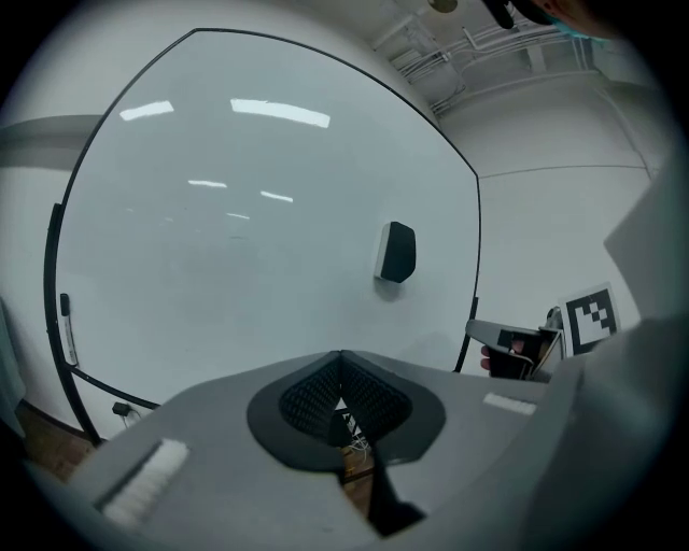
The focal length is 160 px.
Would you say the eraser at (397, 253) or the spot at (275, 350) is farther from the camera? eraser at (397, 253)
Between the spot at (226, 344) and the spot at (383, 131), which is at greater depth? spot at (383, 131)
Checking: how far is the spot at (304, 270) from my camera right now (cm)? 25.0
The spot at (457, 274) and the spot at (291, 147): which of them is farther from the lens? spot at (457, 274)
Find the real distance, not the image one, between the spot at (457, 274) and the eraser at (397, 253). Use cm. 31.0
the depth at the spot at (413, 280) (cm)? 36.2
Next, the distance between the spot at (304, 270) and the spot at (383, 131). Use cm. 37.6
